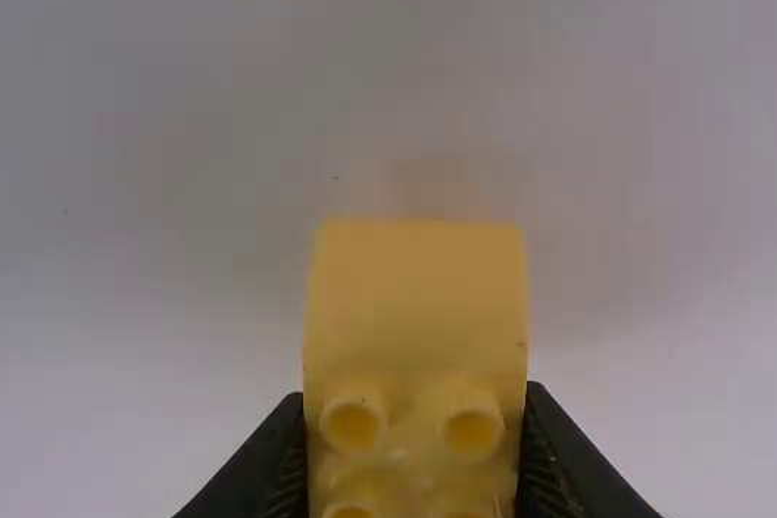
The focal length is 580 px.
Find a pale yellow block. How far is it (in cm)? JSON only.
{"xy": [415, 352], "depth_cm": 7.9}
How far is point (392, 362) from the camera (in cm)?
7.9
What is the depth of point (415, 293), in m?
0.08
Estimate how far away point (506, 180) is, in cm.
10.8
